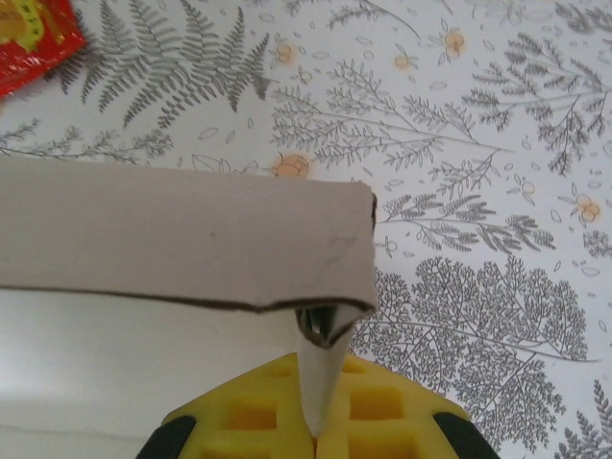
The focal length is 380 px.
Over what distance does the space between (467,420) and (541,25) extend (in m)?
0.306

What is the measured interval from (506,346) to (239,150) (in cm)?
19.5

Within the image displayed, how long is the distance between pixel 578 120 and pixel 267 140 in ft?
0.688

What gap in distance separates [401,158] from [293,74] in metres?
0.089

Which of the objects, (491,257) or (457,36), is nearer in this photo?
(491,257)

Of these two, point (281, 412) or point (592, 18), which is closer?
point (281, 412)

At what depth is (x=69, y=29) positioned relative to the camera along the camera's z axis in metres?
0.226

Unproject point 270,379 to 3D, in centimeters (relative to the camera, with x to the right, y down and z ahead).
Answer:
(-0.7, 3.1, 7.6)

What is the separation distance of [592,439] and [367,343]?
13.5cm

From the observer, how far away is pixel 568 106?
0.825 feet

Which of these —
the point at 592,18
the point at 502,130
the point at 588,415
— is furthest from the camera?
the point at 592,18

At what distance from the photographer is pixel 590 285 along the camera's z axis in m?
0.224

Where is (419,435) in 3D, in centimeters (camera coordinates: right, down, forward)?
(1.8, 3.2, 5.8)

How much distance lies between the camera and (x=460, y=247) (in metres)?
0.224

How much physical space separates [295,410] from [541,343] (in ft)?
0.675

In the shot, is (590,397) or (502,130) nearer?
(590,397)

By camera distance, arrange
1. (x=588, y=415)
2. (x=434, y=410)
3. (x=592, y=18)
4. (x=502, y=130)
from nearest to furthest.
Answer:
(x=434, y=410) → (x=588, y=415) → (x=502, y=130) → (x=592, y=18)

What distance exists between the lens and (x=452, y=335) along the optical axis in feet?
0.697

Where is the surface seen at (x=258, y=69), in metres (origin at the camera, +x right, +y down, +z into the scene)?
(-0.031, -0.104, 0.242)

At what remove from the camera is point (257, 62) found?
0.243 metres

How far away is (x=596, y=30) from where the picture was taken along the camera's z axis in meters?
0.267

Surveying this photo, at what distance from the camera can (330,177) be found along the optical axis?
0.229 metres

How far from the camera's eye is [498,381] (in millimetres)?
208
